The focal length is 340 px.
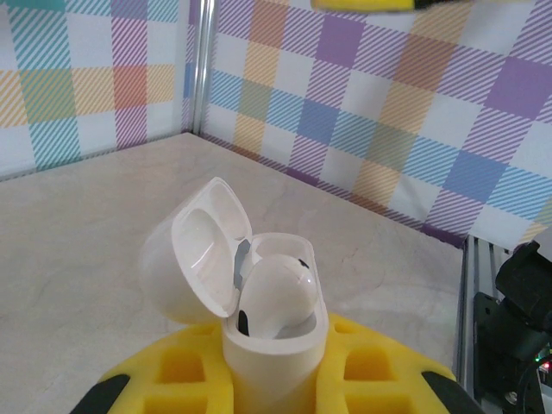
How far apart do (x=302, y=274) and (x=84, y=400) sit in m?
0.04

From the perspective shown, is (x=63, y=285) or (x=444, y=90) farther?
(x=444, y=90)

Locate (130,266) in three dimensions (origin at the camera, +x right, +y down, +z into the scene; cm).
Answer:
(-18.5, 7.6, 44.5)

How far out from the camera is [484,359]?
417 mm

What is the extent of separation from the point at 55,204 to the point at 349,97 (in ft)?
1.98

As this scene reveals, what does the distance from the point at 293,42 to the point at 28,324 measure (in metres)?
0.71

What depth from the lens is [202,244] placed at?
7.2 centimetres

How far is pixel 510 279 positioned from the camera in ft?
1.30

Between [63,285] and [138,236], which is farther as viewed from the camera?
[138,236]

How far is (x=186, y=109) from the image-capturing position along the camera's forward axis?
91.8cm

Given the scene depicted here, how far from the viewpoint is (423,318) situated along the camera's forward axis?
0.47m

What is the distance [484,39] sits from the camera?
593 millimetres

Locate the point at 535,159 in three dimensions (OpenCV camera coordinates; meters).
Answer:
(0.488, -0.089, 0.620)

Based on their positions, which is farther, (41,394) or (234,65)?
(234,65)

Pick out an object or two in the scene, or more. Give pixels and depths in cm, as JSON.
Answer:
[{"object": "white charging case", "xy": [272, 345], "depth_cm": 5.8}]

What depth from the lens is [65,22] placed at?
564 millimetres

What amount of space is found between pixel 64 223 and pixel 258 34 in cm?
59.1

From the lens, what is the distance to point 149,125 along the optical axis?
0.82m
